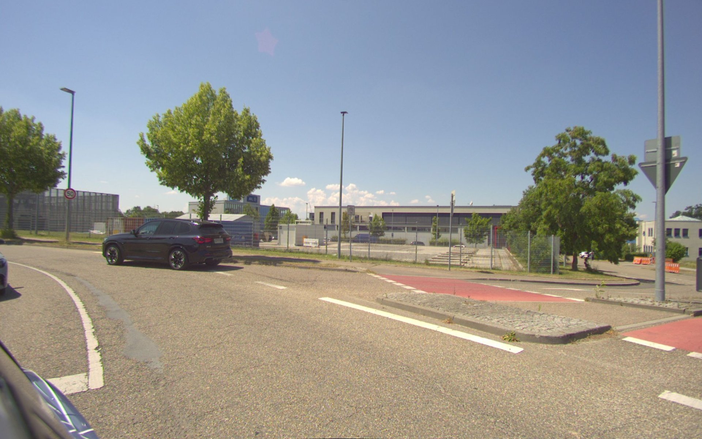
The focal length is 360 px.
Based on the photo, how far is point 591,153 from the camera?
23.4 m

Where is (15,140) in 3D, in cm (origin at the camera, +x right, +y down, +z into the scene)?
(-1870, -429, 2070)

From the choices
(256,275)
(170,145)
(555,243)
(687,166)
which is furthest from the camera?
(555,243)

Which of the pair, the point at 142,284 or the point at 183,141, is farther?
the point at 183,141

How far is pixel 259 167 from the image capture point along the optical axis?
16.2 meters

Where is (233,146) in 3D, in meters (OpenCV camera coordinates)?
(-5.30, -3.31, 17.29)

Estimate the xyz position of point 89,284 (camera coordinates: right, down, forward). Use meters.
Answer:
(-6.35, 1.61, 9.04)

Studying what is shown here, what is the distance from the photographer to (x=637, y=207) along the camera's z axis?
2025 cm

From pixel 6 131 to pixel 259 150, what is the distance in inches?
647

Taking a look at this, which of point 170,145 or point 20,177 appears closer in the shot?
point 170,145

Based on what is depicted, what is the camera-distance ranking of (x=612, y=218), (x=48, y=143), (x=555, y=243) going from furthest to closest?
(x=48, y=143) → (x=612, y=218) → (x=555, y=243)

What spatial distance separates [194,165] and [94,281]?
6995 millimetres

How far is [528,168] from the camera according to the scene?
82.8 feet

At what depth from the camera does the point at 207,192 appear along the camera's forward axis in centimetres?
1646

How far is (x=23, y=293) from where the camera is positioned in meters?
7.72

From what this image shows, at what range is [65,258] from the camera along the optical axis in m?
15.0

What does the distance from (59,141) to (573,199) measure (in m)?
32.1

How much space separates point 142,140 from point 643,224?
305ft

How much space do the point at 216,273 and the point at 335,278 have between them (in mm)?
3797

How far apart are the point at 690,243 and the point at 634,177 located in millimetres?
66461

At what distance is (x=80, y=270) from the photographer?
37.7 feet

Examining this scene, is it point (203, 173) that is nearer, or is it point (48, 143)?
point (203, 173)

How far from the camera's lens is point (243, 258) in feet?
40.6
